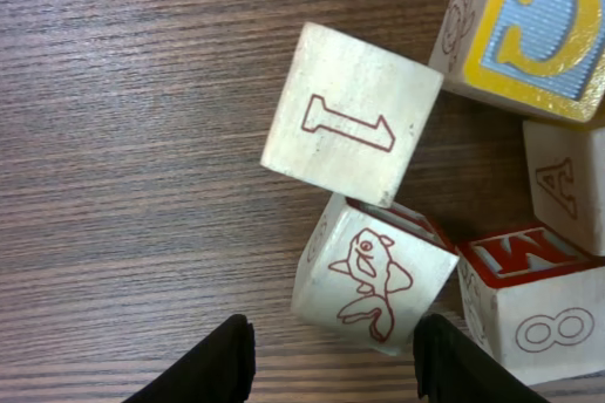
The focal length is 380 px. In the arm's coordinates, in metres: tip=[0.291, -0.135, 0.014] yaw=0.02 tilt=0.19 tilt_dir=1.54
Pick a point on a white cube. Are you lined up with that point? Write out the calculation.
White cube: pixel (359, 91)
Where the gripper would land: (338, 334)
Offset right in the image: about 0.004 m
Offset up in the image: about 0.058 m
Image right, in the arm's axes = (cos(yaw), sin(yaw)) = (cos(0.02), sin(0.02)) = (1.000, 0.020)
Image up, in the arm's axes = (-sin(yaw), cos(yaw)) = (-0.020, 1.000)
Move = offset right * image right + offset up * image up = 0.004 * (1.000, 0.020) + 0.058 * (-0.020, 1.000) = (0.003, 0.058) m
New position = tip + move = (0.291, -0.135) + (0.003, 0.058) = (0.294, -0.077) m
Length of the move = sqrt(0.003^2 + 0.058^2) = 0.058 m
Lined up (within 0.02 m)? 0.058 >= 0.02, so no
